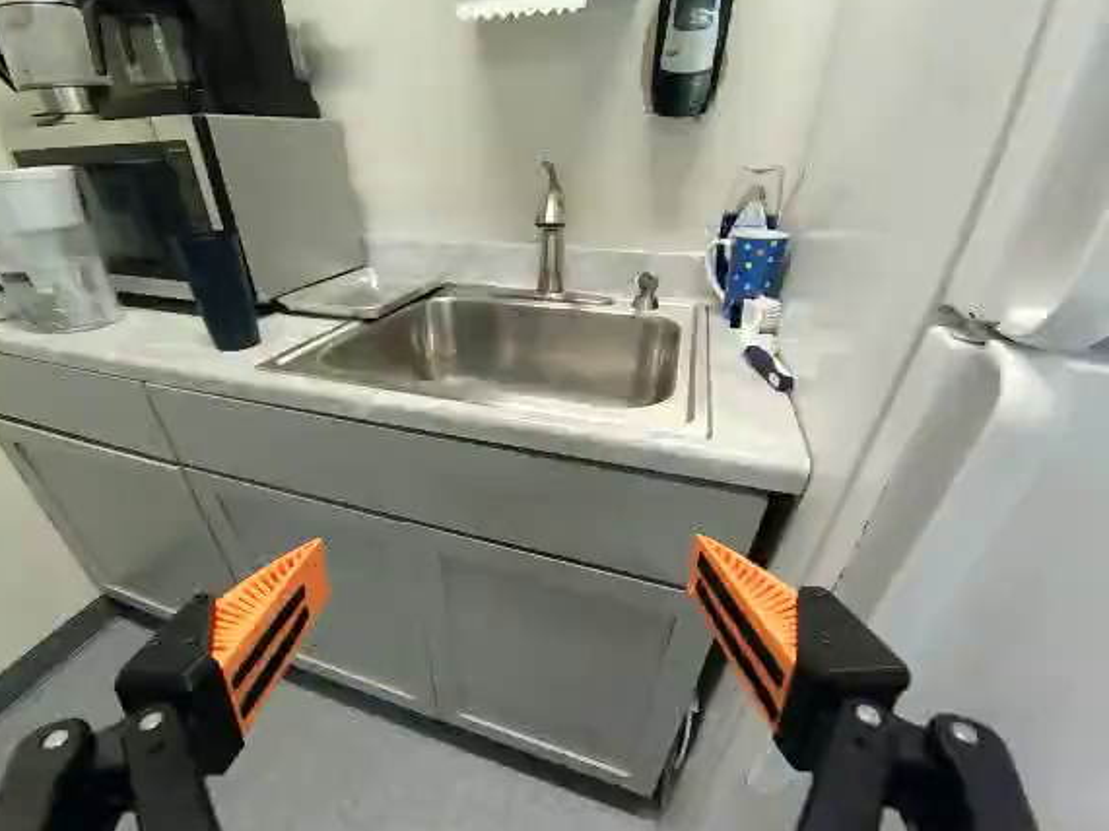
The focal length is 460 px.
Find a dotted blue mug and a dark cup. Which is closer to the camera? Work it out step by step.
Dotted blue mug: pixel (756, 251), depth ≈ 74.1 cm
Dark cup: pixel (208, 257), depth ≈ 65.7 cm
Comparison: 65.7 < 74.1
Answer: dark cup
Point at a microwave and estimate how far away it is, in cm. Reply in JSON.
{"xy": [162, 179], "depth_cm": 74.8}
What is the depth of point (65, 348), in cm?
76.0
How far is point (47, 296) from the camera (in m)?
0.770
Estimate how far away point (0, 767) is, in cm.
98.7
